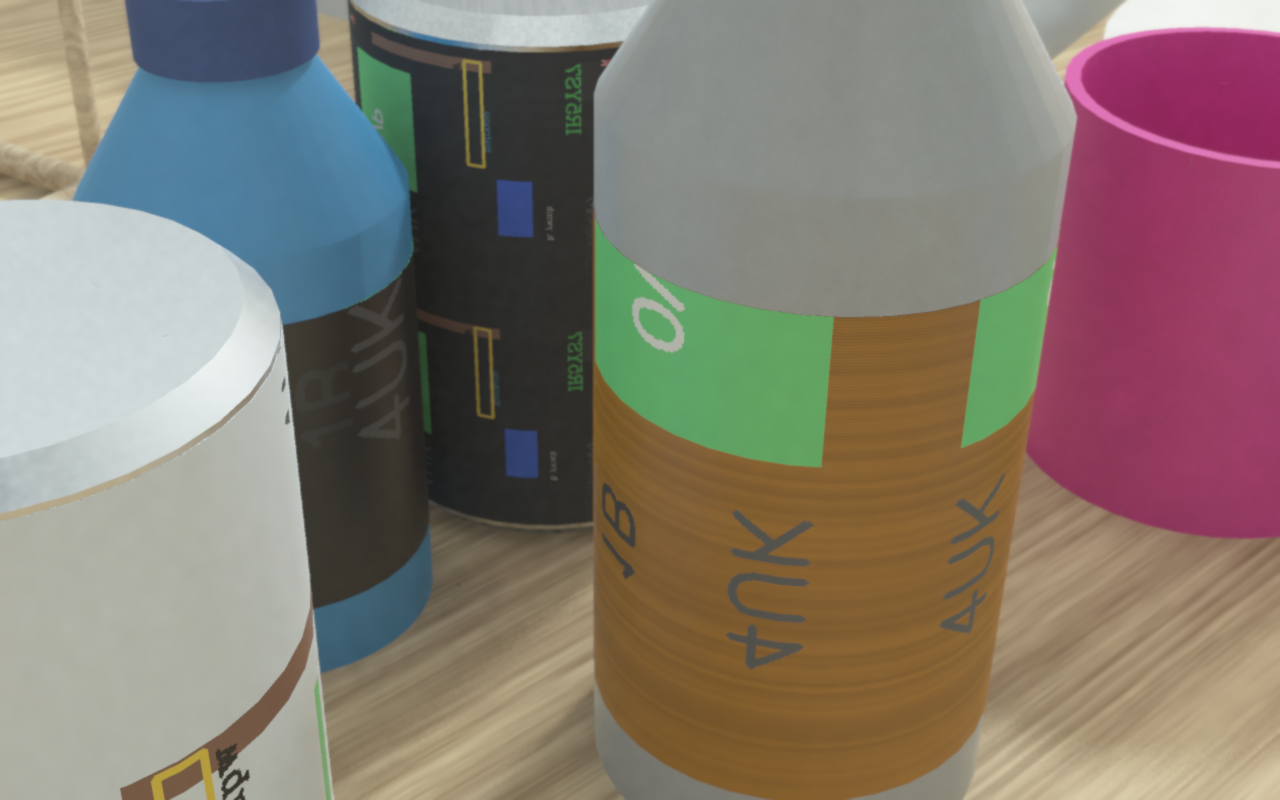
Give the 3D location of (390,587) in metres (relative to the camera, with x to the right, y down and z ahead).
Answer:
(-0.046, 0.035, 0.318)

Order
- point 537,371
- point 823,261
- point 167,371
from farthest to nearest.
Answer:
point 537,371 > point 823,261 > point 167,371

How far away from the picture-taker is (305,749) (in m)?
0.230

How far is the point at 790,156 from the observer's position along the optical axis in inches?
8.50

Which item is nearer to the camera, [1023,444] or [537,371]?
[1023,444]

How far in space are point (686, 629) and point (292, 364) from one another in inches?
3.12

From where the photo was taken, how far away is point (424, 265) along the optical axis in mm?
325

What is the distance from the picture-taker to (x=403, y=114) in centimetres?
31.1

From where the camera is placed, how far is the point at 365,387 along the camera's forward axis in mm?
293

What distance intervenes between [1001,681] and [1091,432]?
0.068m

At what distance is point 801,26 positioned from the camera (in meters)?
0.216

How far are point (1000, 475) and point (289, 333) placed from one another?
0.115m

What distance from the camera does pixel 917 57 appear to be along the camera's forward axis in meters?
0.216

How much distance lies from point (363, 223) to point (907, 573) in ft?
0.343

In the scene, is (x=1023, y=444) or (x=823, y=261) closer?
(x=823, y=261)

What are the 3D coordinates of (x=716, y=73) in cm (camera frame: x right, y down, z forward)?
(1.0, -4.2, 22.0)

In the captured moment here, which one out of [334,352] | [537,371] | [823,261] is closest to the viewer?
[823,261]

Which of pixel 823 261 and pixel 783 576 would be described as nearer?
pixel 823 261

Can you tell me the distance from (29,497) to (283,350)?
0.043m

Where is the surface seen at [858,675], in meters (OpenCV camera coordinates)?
(0.033, 0.041, 0.256)

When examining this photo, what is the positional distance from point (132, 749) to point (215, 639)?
0.051 ft

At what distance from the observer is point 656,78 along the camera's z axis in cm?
22.7

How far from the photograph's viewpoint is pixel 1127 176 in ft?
1.085
